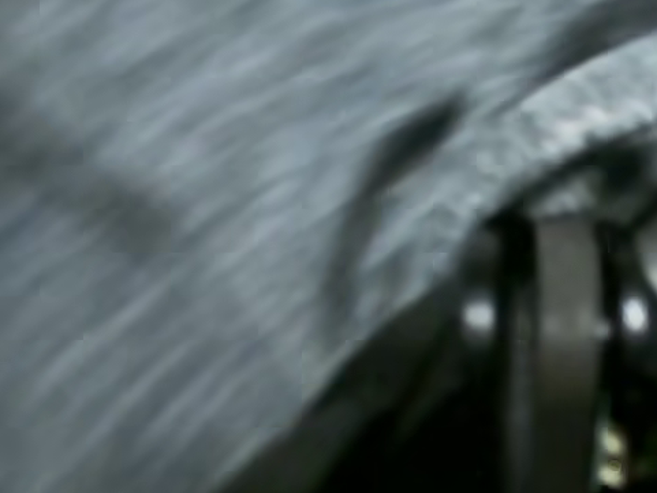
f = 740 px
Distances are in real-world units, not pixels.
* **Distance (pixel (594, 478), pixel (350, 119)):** 7.6 centimeters
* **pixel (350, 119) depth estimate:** 13.7 centimeters
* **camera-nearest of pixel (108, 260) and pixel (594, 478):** pixel (594, 478)
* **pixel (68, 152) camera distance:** 14.3 centimeters
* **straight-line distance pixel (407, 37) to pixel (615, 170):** 4.5 centimeters
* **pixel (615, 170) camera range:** 12.3 centimeters
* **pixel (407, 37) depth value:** 13.9 centimeters
